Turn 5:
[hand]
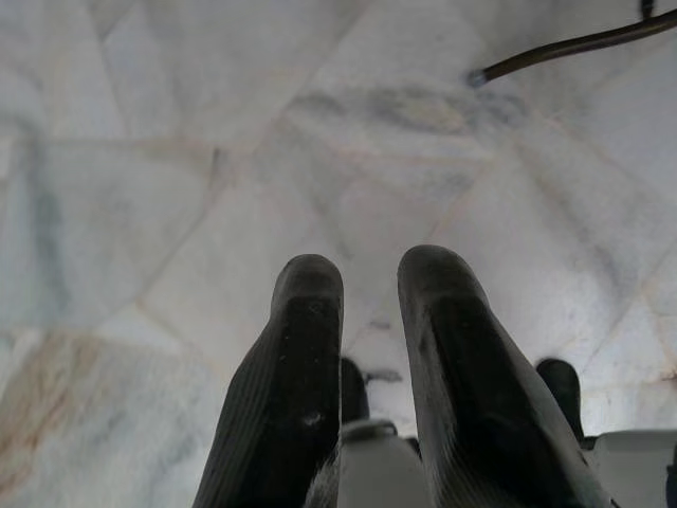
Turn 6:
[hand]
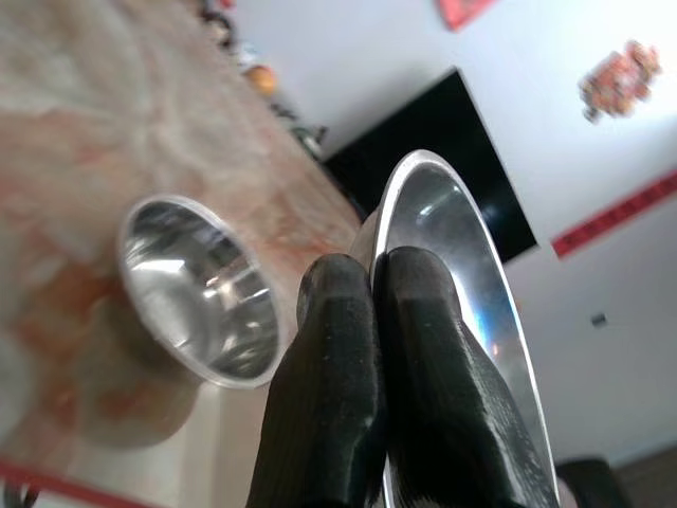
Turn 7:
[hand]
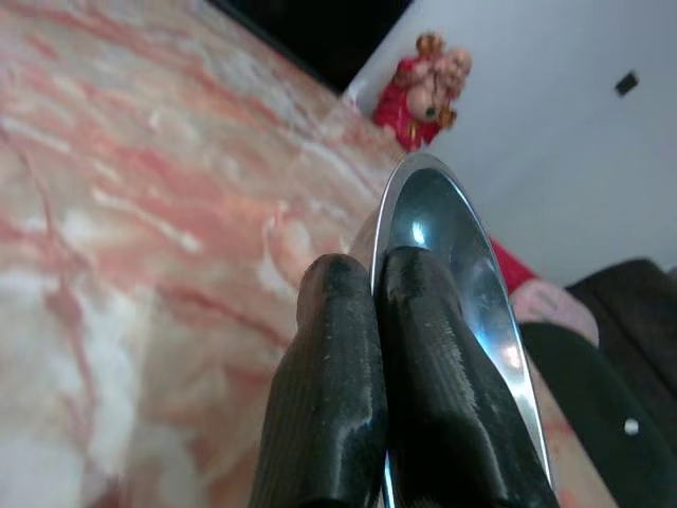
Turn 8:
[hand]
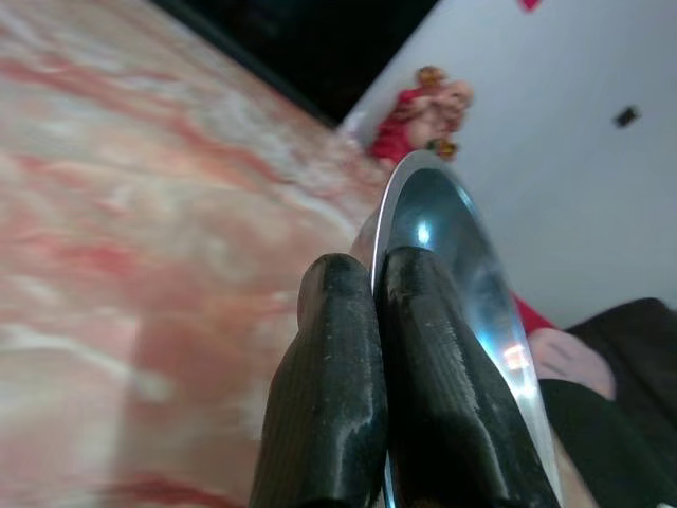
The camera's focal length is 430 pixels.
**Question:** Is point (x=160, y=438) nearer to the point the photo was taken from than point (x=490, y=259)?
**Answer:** yes

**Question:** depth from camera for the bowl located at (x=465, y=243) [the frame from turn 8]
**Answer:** 21.6 cm

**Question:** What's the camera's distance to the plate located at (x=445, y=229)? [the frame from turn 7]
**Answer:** 20.5 cm

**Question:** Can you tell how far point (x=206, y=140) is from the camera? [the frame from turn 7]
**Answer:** 36.1 cm

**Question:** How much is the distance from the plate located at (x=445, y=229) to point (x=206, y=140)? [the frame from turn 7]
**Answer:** 24.4 cm

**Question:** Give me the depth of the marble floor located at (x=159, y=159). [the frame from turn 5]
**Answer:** 69.7 cm

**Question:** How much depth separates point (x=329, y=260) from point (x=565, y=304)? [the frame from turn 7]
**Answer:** 91.0 cm

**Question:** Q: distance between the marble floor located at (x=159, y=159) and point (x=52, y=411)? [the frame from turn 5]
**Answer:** 43.1 cm

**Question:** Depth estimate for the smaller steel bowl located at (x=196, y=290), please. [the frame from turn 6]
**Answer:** 30.5 cm

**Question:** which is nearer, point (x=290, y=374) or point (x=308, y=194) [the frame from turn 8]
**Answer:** point (x=290, y=374)

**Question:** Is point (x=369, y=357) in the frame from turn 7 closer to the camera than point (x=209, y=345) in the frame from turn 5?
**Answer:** yes

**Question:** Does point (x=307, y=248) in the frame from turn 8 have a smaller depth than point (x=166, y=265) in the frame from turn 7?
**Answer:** no

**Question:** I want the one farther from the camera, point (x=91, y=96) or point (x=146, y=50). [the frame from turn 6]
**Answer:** point (x=146, y=50)

